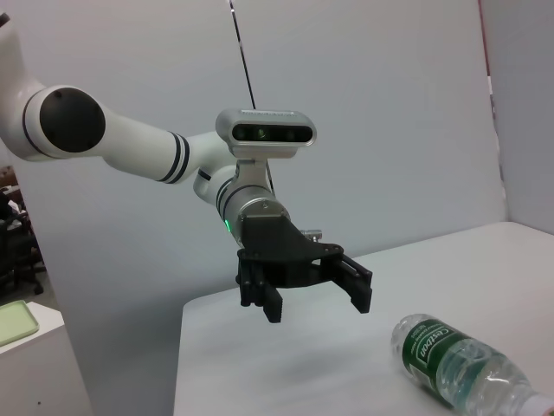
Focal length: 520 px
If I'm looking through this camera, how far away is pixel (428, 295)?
Estimated at 70.9 cm.
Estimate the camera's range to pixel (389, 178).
That's 91.7 cm.
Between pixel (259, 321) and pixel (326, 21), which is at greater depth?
It would be pixel (326, 21).
